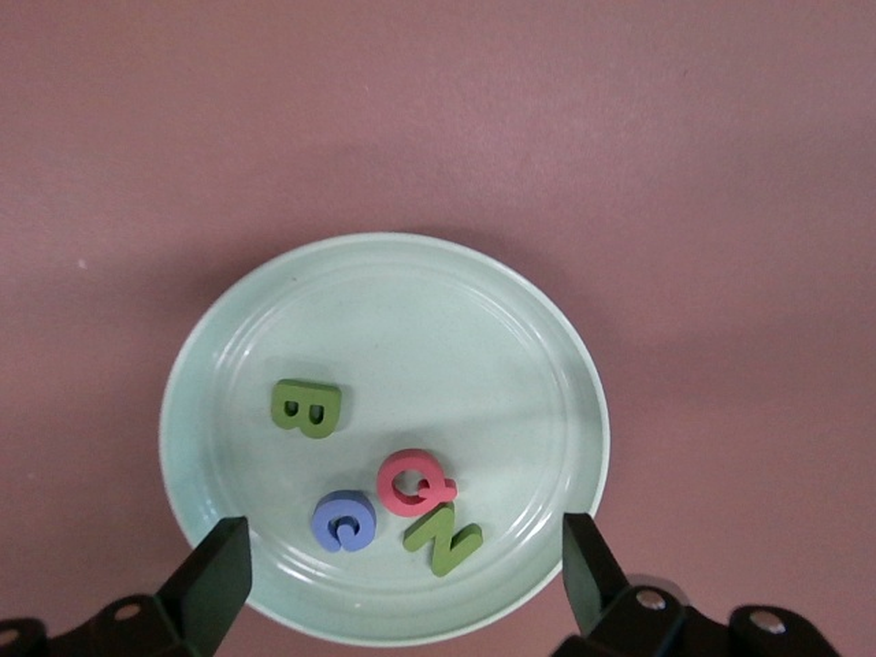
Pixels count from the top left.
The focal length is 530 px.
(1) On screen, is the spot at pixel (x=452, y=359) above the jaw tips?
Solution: Yes.
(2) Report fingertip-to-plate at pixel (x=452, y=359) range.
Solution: 0.10 meters.
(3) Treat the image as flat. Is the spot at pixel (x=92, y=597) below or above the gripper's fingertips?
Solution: Below.
